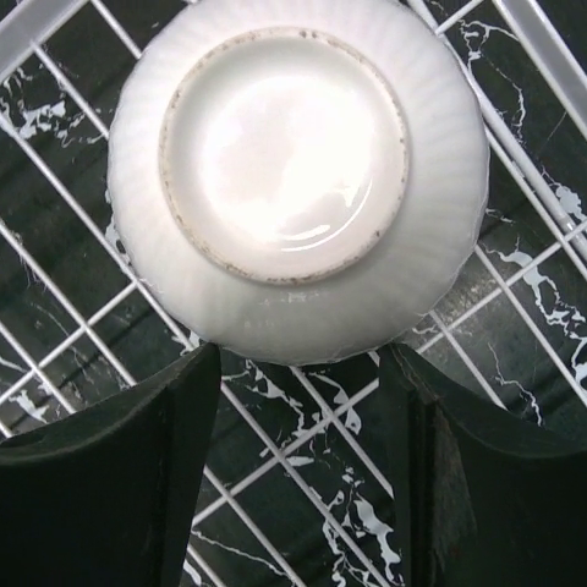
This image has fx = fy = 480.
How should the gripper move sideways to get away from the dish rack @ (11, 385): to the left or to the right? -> right
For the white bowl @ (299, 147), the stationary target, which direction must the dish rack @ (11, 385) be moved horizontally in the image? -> right
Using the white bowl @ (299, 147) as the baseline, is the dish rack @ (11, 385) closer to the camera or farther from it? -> farther
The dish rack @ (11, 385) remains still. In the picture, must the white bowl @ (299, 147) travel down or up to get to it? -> down
